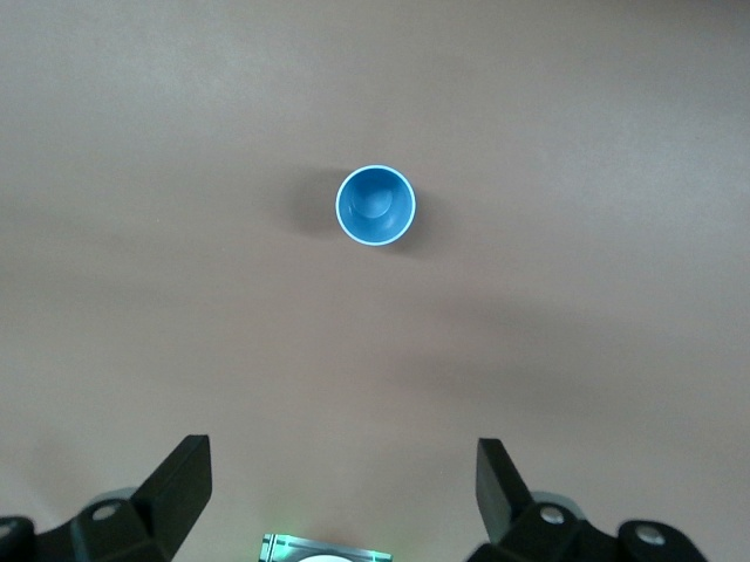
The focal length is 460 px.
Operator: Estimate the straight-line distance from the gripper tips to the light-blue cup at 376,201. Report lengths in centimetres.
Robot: 41.6 centimetres.
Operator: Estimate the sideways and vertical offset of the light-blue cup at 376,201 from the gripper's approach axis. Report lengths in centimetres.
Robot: Right 1.3 centimetres / up 11.2 centimetres.
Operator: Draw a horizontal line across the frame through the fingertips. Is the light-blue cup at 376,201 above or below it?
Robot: Above.
